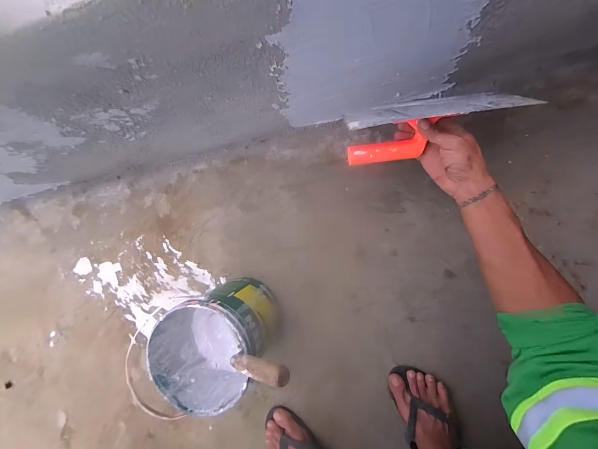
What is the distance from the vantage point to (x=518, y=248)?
326mm

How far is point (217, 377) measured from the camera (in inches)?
19.51

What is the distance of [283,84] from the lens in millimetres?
407

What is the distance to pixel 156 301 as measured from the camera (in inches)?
25.20

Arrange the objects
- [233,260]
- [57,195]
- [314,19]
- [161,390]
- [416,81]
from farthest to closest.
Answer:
[57,195], [233,260], [416,81], [161,390], [314,19]

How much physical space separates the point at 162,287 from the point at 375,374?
0.530m

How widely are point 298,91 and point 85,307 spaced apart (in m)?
0.726

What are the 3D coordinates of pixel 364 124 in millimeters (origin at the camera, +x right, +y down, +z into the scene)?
(91, -138, 362)

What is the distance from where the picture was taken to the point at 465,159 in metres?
0.356

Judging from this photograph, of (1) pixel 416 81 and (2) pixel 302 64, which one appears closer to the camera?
(2) pixel 302 64

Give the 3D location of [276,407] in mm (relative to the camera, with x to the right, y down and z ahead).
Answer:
(-50, 406, 583)

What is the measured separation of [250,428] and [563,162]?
0.858m

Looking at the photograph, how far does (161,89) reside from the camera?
0.367 meters

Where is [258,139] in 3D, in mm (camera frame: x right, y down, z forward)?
(-90, -186, 577)

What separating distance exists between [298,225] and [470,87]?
1.421 ft

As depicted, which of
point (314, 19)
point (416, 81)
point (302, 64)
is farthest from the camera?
point (416, 81)

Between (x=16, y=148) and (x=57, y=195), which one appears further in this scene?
(x=57, y=195)

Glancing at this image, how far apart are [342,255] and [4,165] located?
68.5 centimetres

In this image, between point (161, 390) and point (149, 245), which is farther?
point (149, 245)

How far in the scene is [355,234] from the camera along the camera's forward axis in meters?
0.563

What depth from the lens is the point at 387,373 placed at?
56.1 cm

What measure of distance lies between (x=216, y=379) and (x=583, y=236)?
2.416 feet

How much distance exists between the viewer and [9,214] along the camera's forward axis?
0.721 meters
